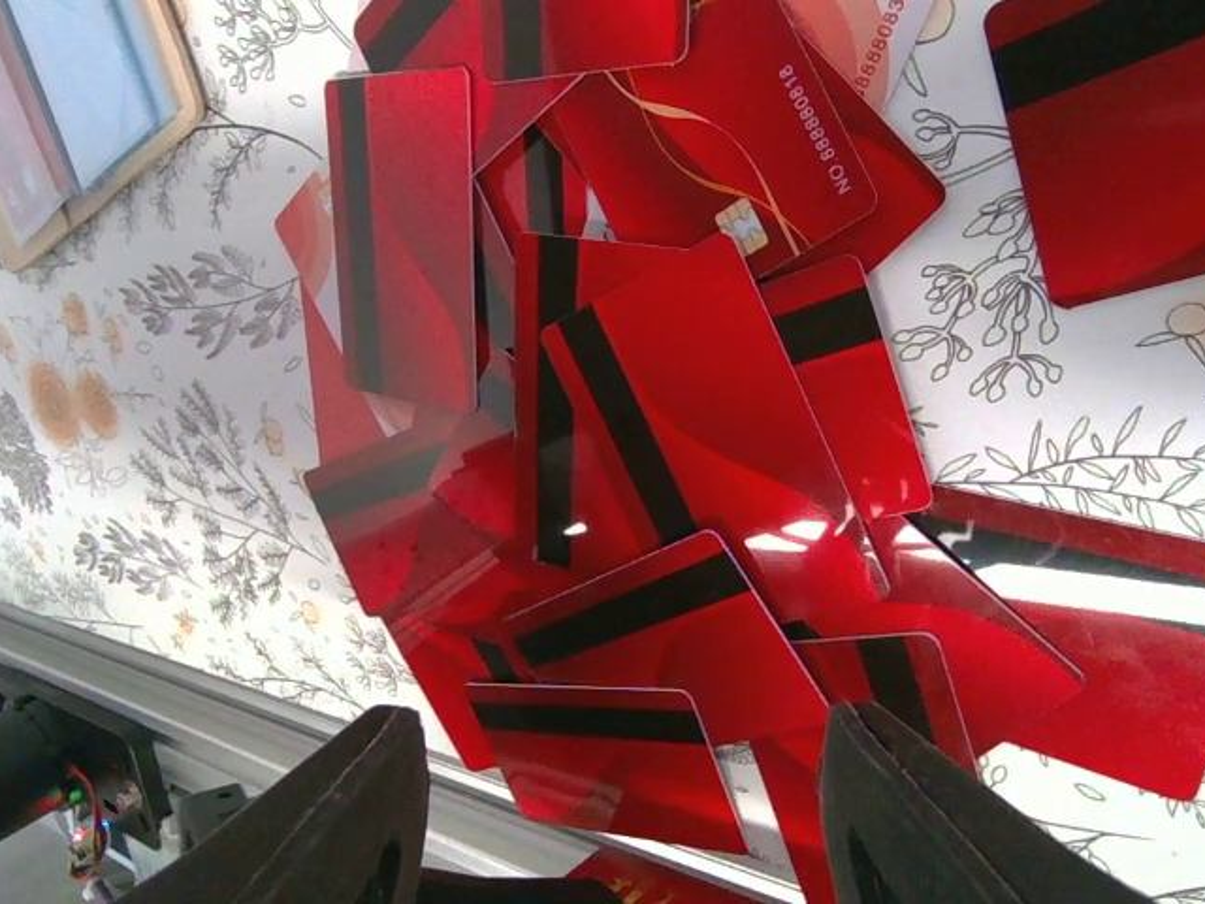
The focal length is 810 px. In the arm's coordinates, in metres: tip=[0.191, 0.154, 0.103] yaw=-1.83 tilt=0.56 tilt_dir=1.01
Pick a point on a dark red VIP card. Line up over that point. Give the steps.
Dark red VIP card: pixel (1164, 202)
Where the gripper would land: (865, 509)
Error right in the picture: about 0.045 m
Error up in the picture: about 0.062 m
Picture right, in the arm's axes = (cos(yaw), sin(yaw)) = (cos(-1.83), sin(-1.83)) = (-0.256, -0.967)
Picture up, in the arm's axes = (-sin(yaw), cos(yaw)) = (0.967, -0.256)
Move = error right * picture right + error up * picture up = 0.045 * (-0.256, -0.967) + 0.062 * (0.967, -0.256) = (0.048, -0.059) m
Goal = tip + move = (0.191, 0.154) + (0.048, -0.059) = (0.239, 0.095) m
Distance to move = sqrt(0.048^2 + (-0.059)^2) = 0.076 m
Lined up before the move (within 0.02 m)? 0.076 >= 0.02, so no
